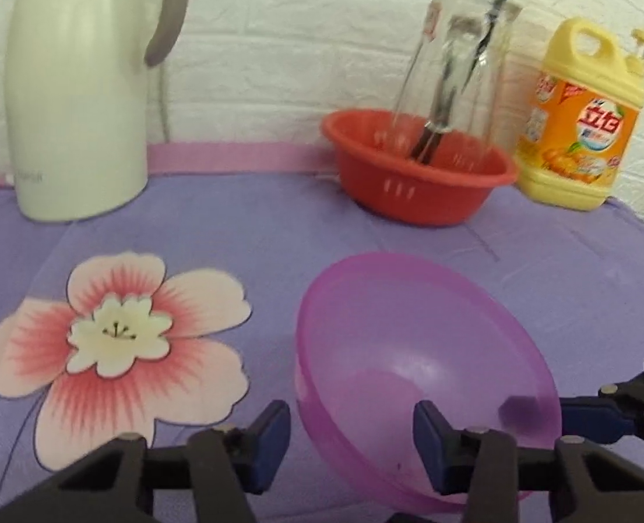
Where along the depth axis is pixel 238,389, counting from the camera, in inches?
It's about 8 inches away.
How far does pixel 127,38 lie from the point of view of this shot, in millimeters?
It's 272 millimeters away.
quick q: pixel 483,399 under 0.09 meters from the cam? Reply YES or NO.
NO
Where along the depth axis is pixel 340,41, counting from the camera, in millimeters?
I'd estimate 421 millimeters.
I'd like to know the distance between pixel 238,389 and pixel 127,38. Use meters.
roughly 0.26 meters
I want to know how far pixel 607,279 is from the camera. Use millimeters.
Depth: 346 millimeters.
